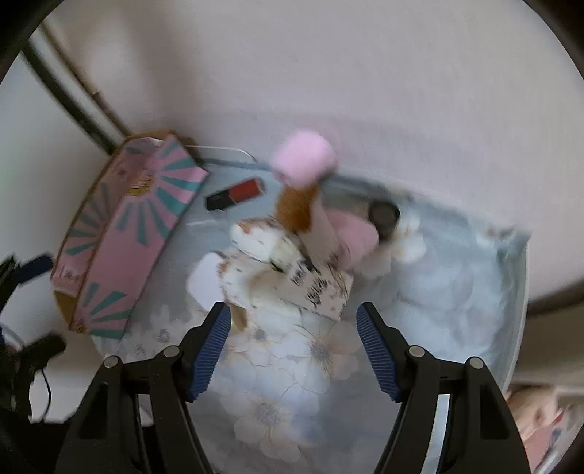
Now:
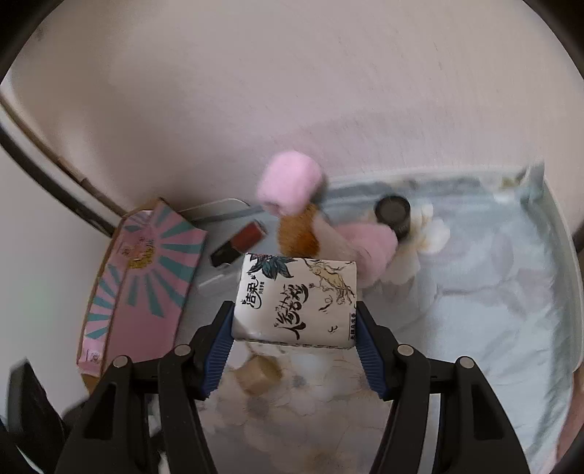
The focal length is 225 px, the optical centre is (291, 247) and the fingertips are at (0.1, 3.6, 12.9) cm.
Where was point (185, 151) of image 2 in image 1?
[212, 95]
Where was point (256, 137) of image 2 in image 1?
[284, 107]
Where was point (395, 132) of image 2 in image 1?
[412, 151]
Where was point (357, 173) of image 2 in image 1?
[365, 169]
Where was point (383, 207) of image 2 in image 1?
[377, 209]
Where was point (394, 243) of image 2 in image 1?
[375, 242]
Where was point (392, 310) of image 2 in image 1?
[354, 298]
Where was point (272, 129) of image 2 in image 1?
[302, 105]
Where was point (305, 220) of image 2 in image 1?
[306, 199]
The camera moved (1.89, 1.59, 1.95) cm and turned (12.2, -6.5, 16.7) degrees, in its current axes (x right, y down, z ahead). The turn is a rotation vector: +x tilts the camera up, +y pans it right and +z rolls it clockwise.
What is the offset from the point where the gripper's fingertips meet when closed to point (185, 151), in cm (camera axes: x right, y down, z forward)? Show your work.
Match in image 1: (212, 95)
Lens distortion: too large to triangulate
Estimated depth ≈ 22.9 cm
Right of the camera ≈ -12.6 cm
Down from the camera ≈ -11.5 cm
From the fingertips = (right, down, depth) - fingertips = (-12.6, -11.5, 22.9) - (0.1, 3.6, 12.9) = (-12.7, -15.1, 10.0) cm
If I closed now, would that point be between the fingertips? no
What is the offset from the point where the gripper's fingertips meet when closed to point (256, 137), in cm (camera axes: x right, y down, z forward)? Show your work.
Match in image 1: (284, 107)
Lens distortion: too large to triangulate
Estimated depth ≈ 20.3 cm
Right of the camera ≈ -3.5 cm
Down from the camera ≈ -10.9 cm
From the fingertips = (right, down, depth) - fingertips = (-3.5, -10.9, 20.3) - (0.1, 3.6, 12.9) = (-3.6, -14.5, 7.4) cm
If I closed now, would that point be between the fingertips? no
